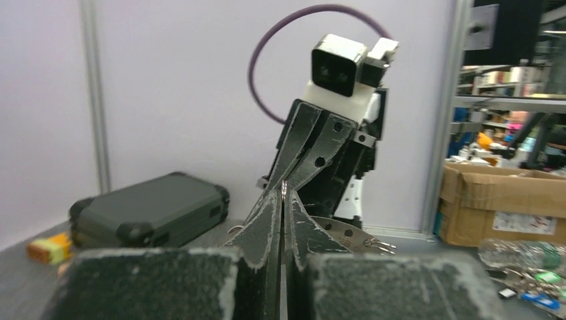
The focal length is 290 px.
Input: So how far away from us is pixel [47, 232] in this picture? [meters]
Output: 0.751 meters
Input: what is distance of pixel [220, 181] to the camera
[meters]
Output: 0.898 meters
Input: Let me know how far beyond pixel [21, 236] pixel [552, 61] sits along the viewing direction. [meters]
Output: 2.372 meters
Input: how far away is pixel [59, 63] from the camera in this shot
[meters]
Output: 0.783 meters
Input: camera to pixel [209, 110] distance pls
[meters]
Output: 0.855 meters
